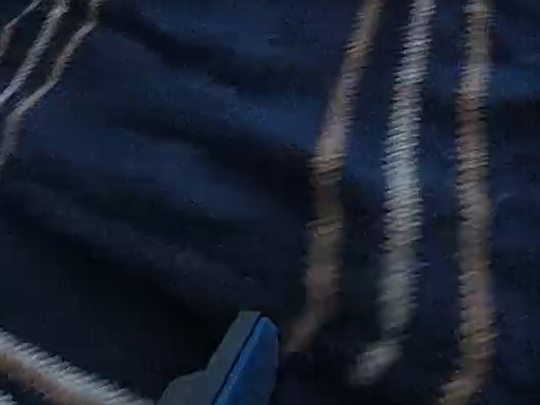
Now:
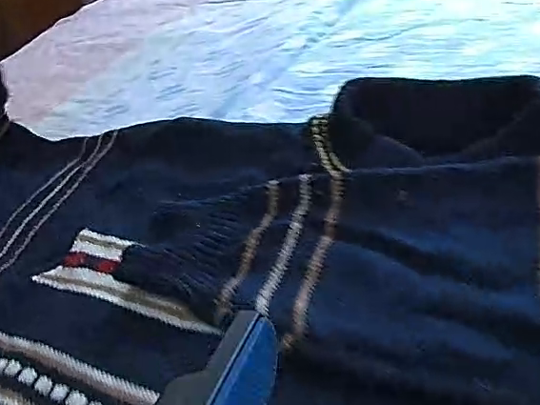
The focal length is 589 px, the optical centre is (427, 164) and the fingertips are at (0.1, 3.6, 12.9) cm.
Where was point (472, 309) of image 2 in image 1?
[220, 130]
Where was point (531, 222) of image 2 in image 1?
[348, 0]
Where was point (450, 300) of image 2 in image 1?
[192, 114]
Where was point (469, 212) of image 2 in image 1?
out of view
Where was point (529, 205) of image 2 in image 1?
out of view
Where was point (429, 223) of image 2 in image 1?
[207, 0]
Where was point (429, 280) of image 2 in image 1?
[177, 82]
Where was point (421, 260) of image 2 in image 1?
[178, 52]
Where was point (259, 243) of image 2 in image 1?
[13, 38]
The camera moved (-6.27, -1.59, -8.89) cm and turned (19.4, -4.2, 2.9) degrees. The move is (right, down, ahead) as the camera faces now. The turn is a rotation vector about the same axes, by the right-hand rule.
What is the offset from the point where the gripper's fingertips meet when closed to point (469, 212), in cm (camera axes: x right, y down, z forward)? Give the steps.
Match in image 1: out of view, so can't triangulate
Depth ≈ 28.1 cm
Right of the camera = (x - centre x) · depth / focal length = (469 - 427) · 28.1 / 589 = 2.0 cm
Down from the camera = (y - centre y) · depth / focal length = (212 - 164) · 28.1 / 589 = 2.3 cm
From the fingertips = (right, down, depth) - fingertips = (2.0, 2.3, 28.1) - (0.1, 3.6, 12.9) = (1.9, -1.3, 15.2) cm
Would closing now pinch that exact spot? no
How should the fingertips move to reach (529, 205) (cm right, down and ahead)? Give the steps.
Match in image 1: out of view, so can't triangulate
Depth ≈ 27.9 cm
Right of the camera = (x - centre x) · depth / focal length = (529 - 427) · 27.9 / 589 = 4.8 cm
Down from the camera = (y - centre y) · depth / focal length = (205 - 164) · 27.9 / 589 = 1.9 cm
From the fingertips = (right, down, depth) - fingertips = (4.8, 1.9, 27.9) - (0.1, 3.6, 12.9) = (4.7, -1.7, 15.0) cm
Would closing now pinch that exact spot? no
